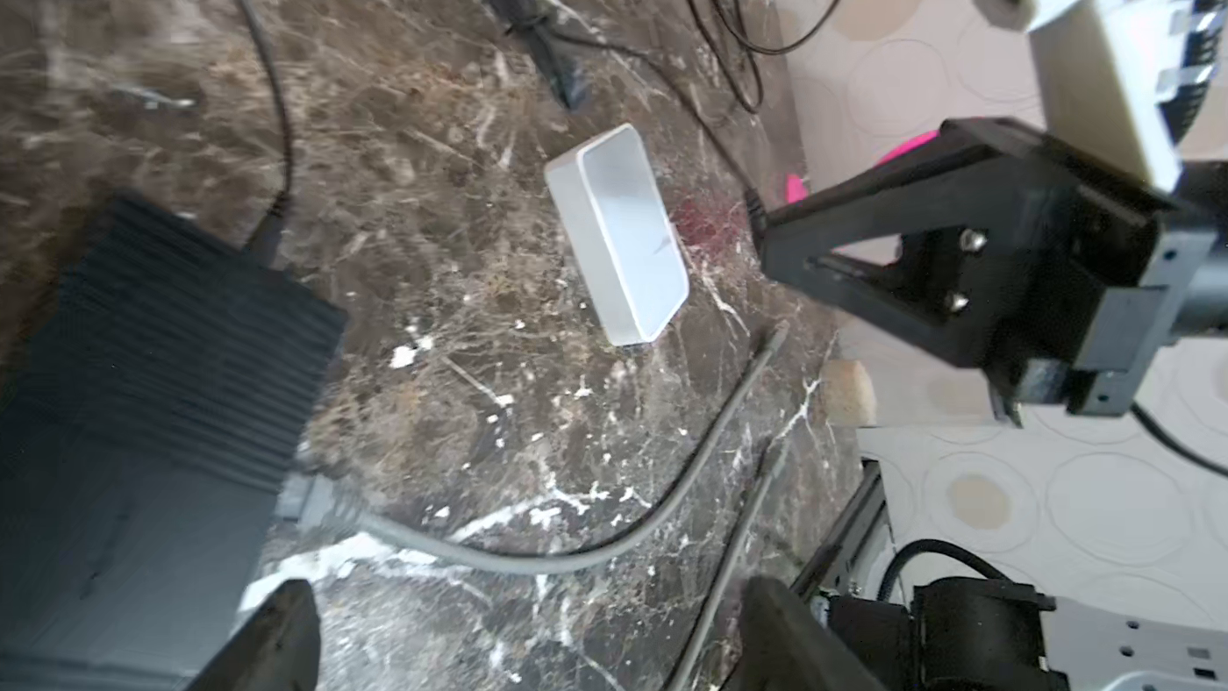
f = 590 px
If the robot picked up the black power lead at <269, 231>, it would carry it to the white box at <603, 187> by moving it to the right in the frame.
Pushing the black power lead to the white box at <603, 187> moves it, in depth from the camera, farther
